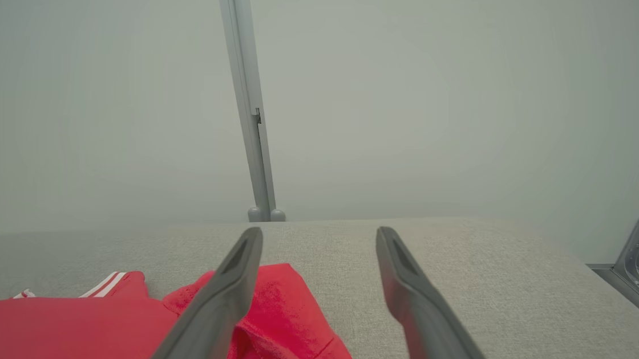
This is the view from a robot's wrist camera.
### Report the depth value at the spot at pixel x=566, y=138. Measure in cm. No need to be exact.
about 65 centimeters

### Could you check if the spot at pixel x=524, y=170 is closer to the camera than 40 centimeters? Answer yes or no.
no

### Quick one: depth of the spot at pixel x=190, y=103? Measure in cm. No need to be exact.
about 67 centimeters

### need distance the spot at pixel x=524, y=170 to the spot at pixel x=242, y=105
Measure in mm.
about 688 millimeters

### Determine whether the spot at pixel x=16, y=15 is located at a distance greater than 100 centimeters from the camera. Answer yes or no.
no

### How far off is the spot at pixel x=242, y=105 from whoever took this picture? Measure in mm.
about 673 millimeters

